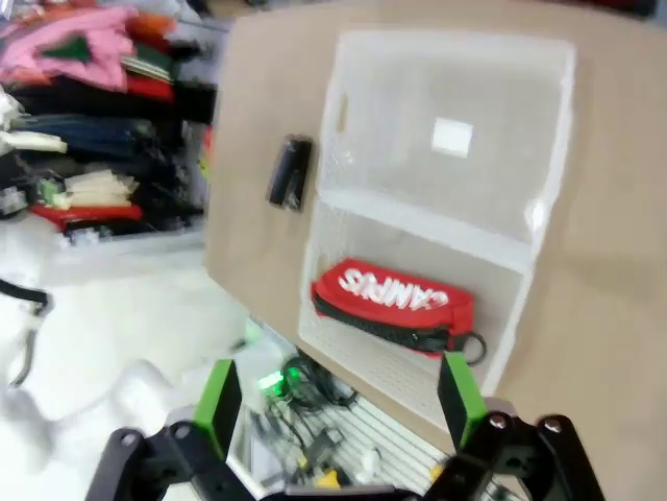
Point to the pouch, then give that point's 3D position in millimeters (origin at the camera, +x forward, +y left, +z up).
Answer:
(390,299), at (467, -69, -53)

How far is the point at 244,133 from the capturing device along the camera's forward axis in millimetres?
712

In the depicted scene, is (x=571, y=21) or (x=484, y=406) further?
(x=571, y=21)

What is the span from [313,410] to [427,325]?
1.853 ft

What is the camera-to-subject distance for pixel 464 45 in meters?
0.340

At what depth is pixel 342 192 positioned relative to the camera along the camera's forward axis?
492 millimetres

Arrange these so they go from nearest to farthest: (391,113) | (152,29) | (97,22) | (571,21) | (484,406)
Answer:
(484,406) → (571,21) → (391,113) → (97,22) → (152,29)

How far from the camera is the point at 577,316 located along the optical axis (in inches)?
13.78

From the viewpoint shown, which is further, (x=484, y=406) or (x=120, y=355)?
(x=120, y=355)

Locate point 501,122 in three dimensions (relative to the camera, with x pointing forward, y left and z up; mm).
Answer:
(381, -188, 150)

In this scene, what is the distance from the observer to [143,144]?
1.546 meters

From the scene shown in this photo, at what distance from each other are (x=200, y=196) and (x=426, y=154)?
233.3 centimetres

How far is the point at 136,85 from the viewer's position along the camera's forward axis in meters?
1.329

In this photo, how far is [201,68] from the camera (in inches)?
90.24

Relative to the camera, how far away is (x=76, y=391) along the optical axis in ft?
4.750

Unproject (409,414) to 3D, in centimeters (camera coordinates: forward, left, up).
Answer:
(52.6, -11.0, -23.7)

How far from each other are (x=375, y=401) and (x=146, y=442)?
0.525m

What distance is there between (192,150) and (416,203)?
2400 millimetres
